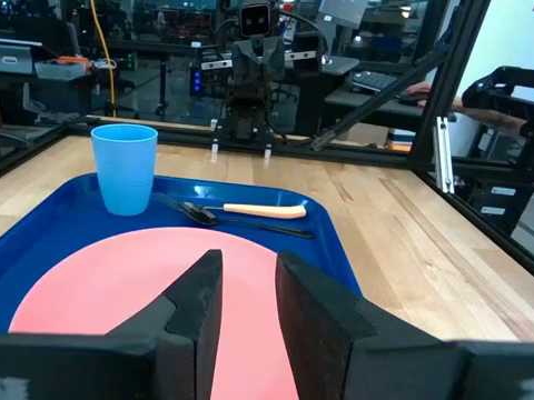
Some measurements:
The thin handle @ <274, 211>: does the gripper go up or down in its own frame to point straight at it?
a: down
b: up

a

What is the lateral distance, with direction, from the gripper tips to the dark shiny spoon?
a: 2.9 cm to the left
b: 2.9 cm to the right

a

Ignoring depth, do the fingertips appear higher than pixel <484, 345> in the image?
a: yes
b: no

a

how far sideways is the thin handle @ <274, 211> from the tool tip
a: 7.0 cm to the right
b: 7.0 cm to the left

a

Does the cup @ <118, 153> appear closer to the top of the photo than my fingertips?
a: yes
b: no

a

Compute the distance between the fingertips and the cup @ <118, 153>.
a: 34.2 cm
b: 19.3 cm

a

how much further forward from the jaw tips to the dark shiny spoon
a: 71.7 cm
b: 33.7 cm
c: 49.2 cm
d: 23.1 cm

b

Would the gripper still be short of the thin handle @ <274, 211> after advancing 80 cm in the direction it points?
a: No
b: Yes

a

